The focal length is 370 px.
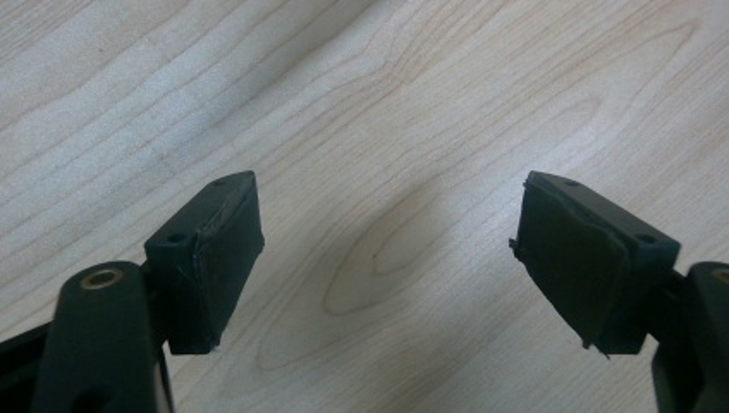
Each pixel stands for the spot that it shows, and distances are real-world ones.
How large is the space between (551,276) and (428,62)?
0.08 meters

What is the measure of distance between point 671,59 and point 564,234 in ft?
0.36

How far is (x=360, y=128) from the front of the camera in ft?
0.42

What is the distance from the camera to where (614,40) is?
5.42 inches

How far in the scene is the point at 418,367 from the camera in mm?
131

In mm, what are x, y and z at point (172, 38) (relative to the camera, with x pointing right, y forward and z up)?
(-64, 125, 56)

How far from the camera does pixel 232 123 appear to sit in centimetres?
12.6

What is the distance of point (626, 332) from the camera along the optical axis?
0.237 ft

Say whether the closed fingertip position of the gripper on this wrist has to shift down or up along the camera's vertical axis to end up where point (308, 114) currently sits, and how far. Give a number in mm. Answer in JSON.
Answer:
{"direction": "up", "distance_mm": 38}

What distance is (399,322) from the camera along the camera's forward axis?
0.428 feet

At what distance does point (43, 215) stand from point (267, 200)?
0.237ft

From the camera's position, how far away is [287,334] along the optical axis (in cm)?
12.7

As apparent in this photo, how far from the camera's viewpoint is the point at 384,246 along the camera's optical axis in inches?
5.12

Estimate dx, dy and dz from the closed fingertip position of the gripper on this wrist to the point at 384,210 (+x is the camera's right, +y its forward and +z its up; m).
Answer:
(-0.003, 0.018, 0.005)

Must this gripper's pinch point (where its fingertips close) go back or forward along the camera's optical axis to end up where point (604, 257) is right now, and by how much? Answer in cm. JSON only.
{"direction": "back", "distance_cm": 4.1}

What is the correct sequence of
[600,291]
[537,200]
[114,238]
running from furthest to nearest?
[114,238], [537,200], [600,291]

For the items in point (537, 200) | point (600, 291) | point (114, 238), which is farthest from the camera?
point (114, 238)

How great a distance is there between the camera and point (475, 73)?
133mm

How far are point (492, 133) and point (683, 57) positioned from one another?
0.08m

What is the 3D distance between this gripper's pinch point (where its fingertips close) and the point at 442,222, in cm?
2.6

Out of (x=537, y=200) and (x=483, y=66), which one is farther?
(x=483, y=66)

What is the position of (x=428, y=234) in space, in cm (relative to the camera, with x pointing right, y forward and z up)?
(2.3, 13.1, -1.0)

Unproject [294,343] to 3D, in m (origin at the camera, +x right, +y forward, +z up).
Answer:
(-0.023, 0.127, -0.047)

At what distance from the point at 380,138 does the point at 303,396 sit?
0.09 m

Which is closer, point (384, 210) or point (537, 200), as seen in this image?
point (537, 200)
